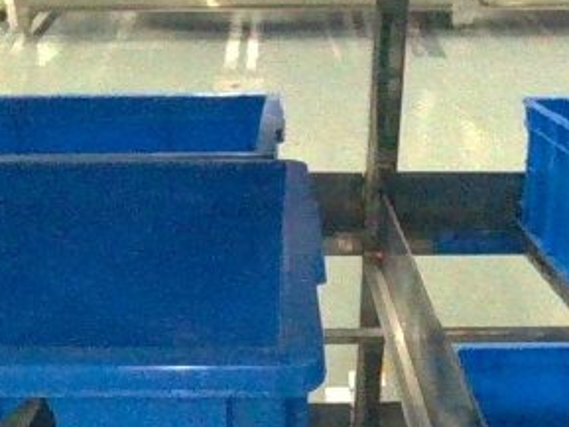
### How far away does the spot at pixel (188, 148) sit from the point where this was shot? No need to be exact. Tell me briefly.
About 926 mm from the camera.

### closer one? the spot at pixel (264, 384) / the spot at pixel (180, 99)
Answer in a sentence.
I'd say the spot at pixel (264, 384).

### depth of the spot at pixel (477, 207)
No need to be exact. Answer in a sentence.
That's 1005 mm.

